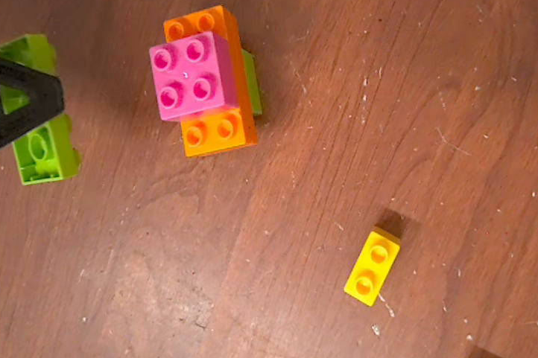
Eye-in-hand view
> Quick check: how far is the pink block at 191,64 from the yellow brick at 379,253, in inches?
Approx. 4.7 inches.
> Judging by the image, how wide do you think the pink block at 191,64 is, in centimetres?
Approx. 3.6 centimetres.
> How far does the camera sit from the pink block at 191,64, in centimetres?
Approx. 22.2 centimetres.
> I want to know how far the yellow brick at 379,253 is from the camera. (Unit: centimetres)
Approx. 23.9 centimetres.
